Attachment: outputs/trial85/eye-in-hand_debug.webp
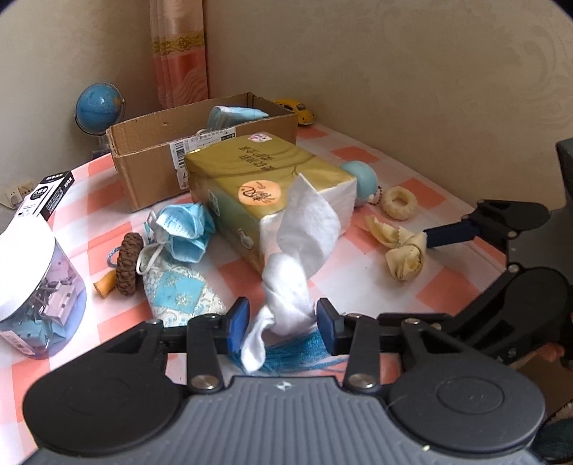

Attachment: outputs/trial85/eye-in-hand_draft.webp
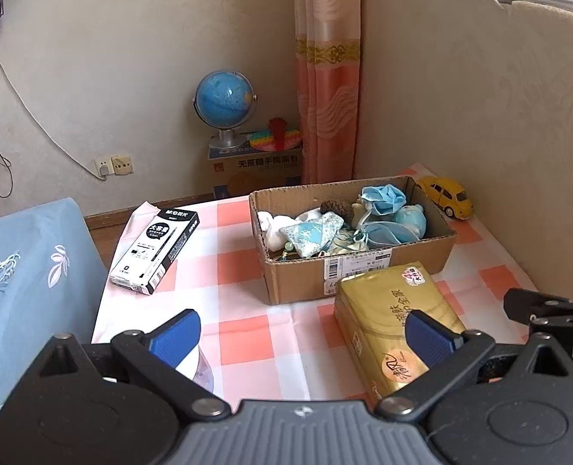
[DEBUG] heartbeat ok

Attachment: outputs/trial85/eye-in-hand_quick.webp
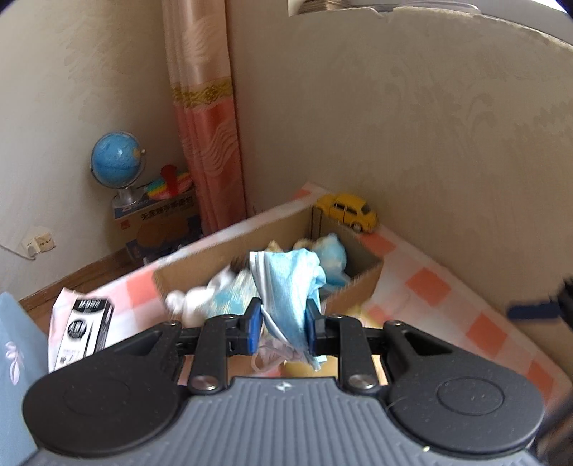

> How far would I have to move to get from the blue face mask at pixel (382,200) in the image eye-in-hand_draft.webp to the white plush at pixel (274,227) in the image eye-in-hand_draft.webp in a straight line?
~5.1 in
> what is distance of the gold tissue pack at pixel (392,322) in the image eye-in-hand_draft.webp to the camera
The gold tissue pack at pixel (392,322) in the image eye-in-hand_draft.webp sits about 10.1 in away.
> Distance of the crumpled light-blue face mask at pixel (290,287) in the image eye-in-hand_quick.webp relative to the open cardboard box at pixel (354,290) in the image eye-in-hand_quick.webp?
About 5.7 in.
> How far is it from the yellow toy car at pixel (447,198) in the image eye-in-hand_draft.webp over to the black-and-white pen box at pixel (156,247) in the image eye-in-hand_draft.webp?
Just about 17.2 in.
